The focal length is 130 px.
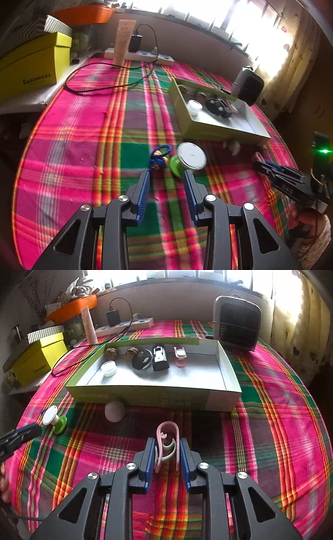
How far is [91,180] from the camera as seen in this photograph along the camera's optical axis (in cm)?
11.5

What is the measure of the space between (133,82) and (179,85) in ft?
0.35

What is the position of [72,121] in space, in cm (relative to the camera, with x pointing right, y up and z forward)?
(-13.8, 2.8, 15.0)

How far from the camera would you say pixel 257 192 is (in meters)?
0.17

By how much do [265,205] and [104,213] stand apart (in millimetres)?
244

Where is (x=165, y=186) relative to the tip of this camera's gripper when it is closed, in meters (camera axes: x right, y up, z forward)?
(-0.001, -0.017, 0.008)

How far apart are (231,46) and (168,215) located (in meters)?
0.83

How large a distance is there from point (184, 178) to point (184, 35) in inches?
26.04

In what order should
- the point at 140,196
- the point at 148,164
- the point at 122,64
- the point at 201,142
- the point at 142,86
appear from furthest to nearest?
the point at 122,64 > the point at 142,86 > the point at 201,142 > the point at 148,164 > the point at 140,196

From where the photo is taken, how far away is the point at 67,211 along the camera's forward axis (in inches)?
3.31

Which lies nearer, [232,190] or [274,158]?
[232,190]

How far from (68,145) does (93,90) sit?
5.01 inches

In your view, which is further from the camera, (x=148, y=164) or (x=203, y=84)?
(x=203, y=84)

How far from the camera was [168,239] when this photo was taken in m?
0.10

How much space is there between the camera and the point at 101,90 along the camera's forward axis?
212 mm

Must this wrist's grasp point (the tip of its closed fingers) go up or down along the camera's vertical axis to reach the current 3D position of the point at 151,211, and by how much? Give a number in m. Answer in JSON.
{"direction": "down", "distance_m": 0.037}

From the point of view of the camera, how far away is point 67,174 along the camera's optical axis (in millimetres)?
107

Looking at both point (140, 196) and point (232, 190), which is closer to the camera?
point (140, 196)

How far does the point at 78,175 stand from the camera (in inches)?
4.43

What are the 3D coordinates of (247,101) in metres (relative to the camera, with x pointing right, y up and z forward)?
(0.296, 0.147, 0.383)

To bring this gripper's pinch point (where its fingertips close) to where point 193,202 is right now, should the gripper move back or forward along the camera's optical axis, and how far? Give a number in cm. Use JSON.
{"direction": "back", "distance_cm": 5.5}

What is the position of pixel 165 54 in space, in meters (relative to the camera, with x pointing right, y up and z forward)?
(-0.006, 0.432, 0.532)

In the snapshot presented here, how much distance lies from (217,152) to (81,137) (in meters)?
0.21

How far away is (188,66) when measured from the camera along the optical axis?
51.2 cm

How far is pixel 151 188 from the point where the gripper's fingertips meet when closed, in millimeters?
24

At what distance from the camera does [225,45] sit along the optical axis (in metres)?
0.51

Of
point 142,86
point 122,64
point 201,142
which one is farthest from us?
point 122,64
